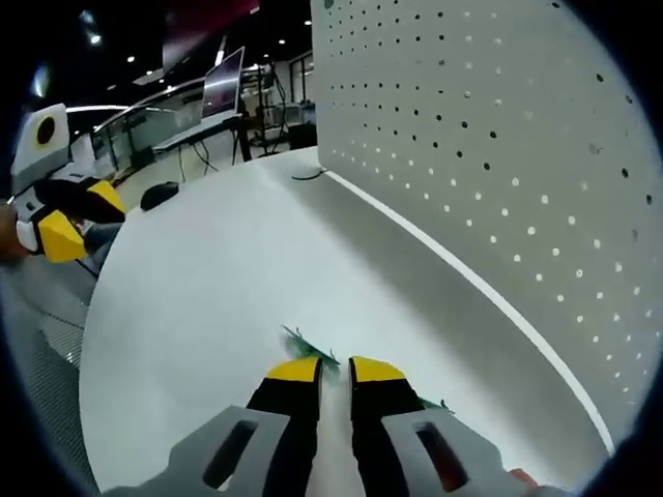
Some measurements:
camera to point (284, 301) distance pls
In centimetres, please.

Around 16.5 centimetres

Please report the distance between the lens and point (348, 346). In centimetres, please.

Around 13.7 centimetres

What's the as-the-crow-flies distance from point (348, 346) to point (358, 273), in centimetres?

Around 6.8 centimetres

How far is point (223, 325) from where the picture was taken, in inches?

Around 5.8 inches

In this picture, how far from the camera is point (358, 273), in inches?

Around 7.4 inches

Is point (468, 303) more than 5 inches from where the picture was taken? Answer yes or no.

Yes

